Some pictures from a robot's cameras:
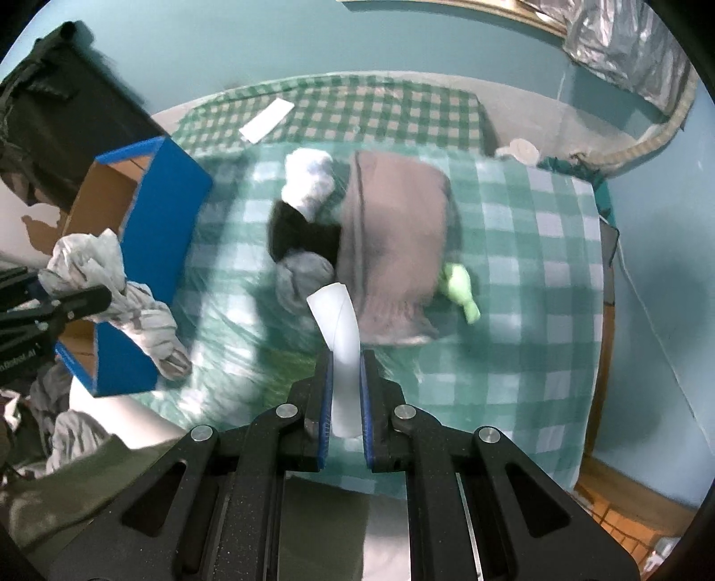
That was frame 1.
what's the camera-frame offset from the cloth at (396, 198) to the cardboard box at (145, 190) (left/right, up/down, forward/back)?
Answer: Left 261 millimeters / up 25 millimeters / back 10 millimeters
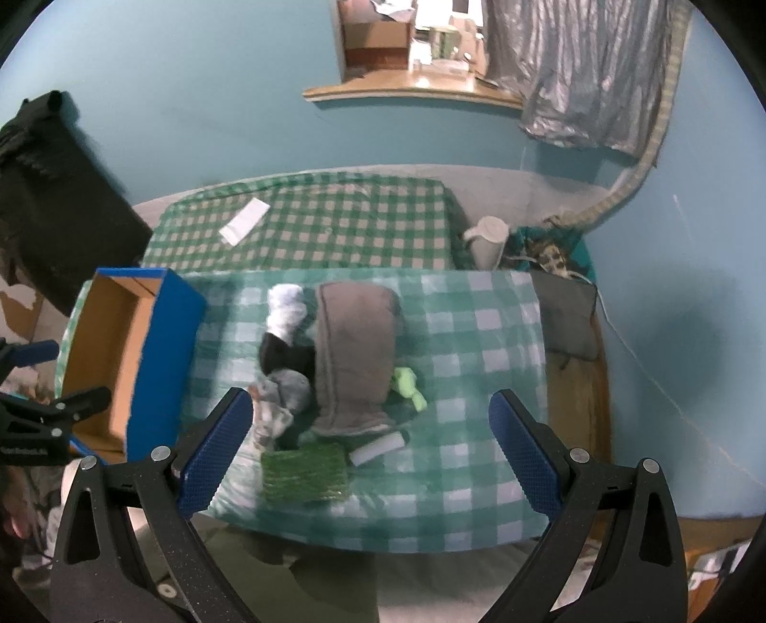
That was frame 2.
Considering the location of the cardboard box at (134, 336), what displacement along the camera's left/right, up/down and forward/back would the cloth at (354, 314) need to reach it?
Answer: Left 424 millimeters / down 43 millimeters / forward 58 millimeters
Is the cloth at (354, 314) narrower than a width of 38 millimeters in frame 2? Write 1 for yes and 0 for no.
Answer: 0
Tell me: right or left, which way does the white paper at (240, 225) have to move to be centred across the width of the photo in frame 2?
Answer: Right
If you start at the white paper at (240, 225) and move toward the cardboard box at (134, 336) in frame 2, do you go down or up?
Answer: Down
